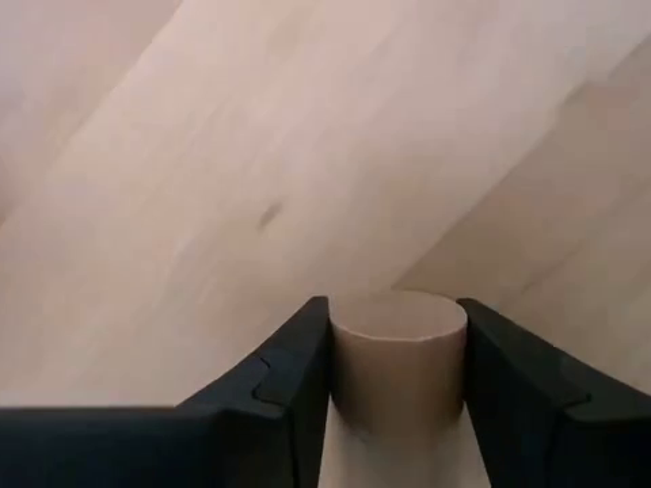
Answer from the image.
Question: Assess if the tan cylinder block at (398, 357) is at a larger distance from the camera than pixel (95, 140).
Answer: Nope.

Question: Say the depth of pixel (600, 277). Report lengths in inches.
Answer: That's 4.4 inches.

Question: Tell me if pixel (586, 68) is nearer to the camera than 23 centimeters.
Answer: Yep.

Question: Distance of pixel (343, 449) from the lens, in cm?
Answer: Looks like 9.2 centimeters.

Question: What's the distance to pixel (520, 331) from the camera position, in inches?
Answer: 3.2 inches, roughly.

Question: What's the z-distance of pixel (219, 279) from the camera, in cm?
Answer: It's about 12.7 centimeters away.

